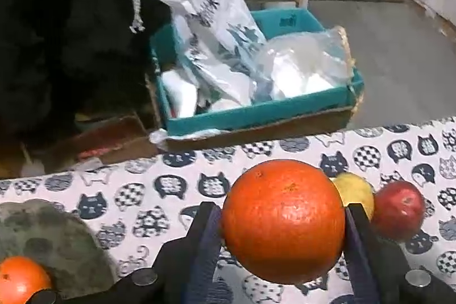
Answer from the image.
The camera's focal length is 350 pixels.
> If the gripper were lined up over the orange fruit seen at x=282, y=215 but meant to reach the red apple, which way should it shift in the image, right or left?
Right
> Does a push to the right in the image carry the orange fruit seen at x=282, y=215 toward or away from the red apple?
Toward
